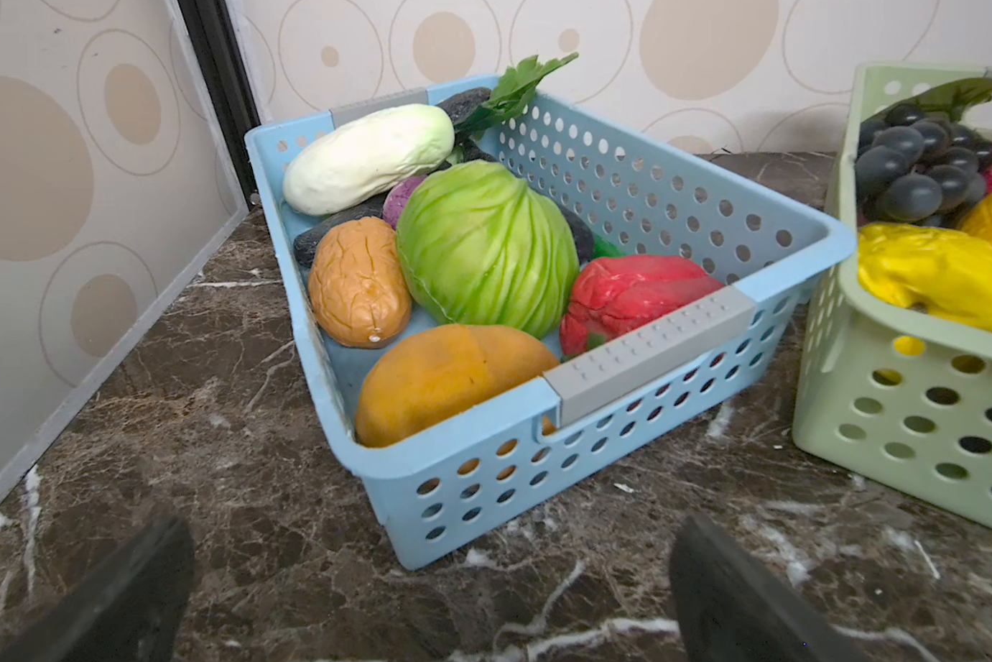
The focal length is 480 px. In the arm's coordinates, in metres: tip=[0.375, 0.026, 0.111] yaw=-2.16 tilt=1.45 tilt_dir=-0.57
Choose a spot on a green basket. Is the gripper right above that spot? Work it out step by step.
Green basket: at (951, 415)
Spot straight below the gripper: below the picture
Gap right in the picture ≈ 0.174 m
Gap up in the picture ≈ 0.057 m
Picture right, in the arm's axes = (cos(yaw), sin(yaw)) = (cos(-2.16), sin(-2.16)) = (-0.556, -0.831)
Picture up, in the arm's axes = (-sin(yaw), cos(yaw)) = (0.831, -0.556)
Move = gap right · picture right + gap up · picture up = 0.174 · (-0.556, -0.831) + 0.057 · (0.831, -0.556) = (-0.049, -0.176) m
Goal = tip + move = (0.375, 0.026) + (-0.049, -0.176) = (0.326, -0.150) m
Distance to move = √((-0.049)² + (-0.176)²) = 0.183 m
Lined up (within 0.02 m)? 0.183 ≥ 0.02, so no
